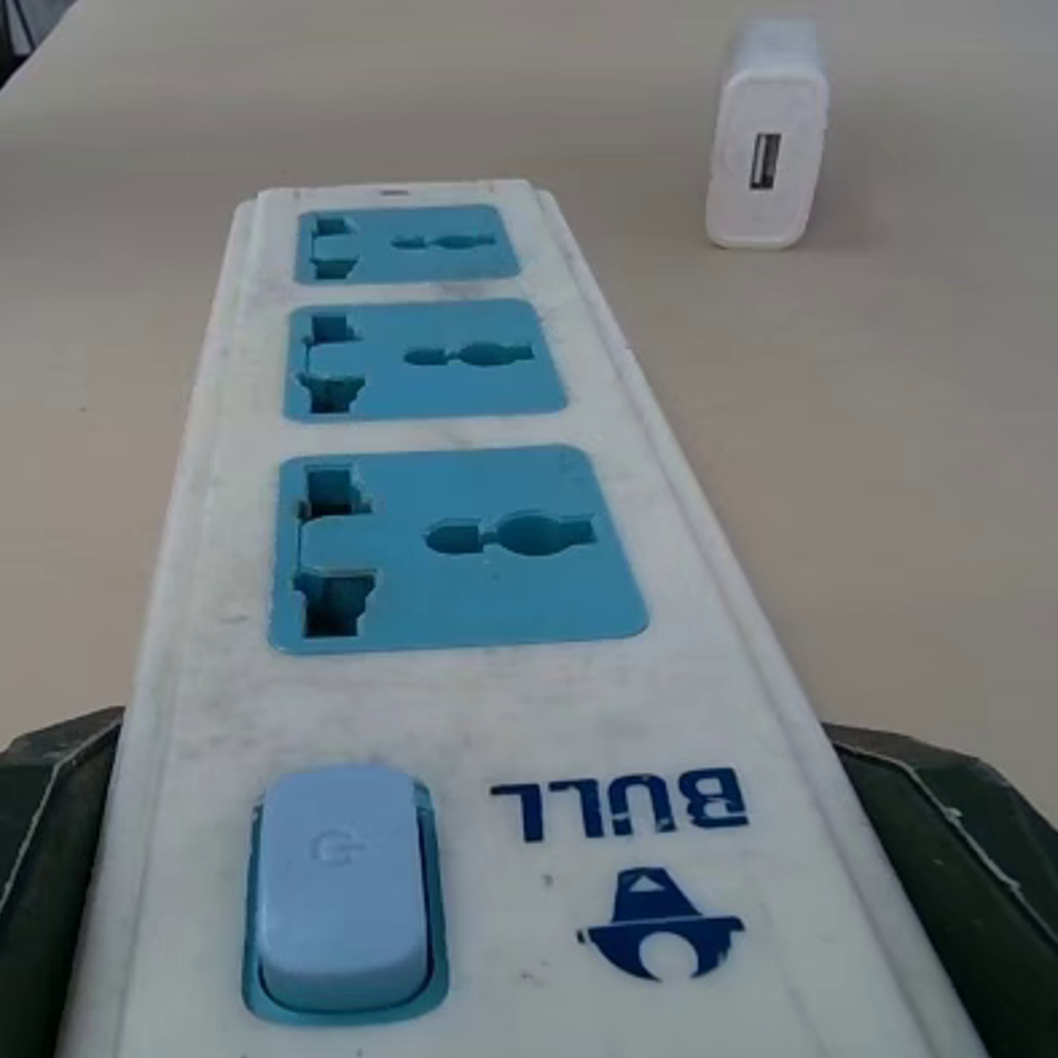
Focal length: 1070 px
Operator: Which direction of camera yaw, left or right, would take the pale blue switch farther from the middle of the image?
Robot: Right.
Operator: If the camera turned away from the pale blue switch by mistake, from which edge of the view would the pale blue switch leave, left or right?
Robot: Left.
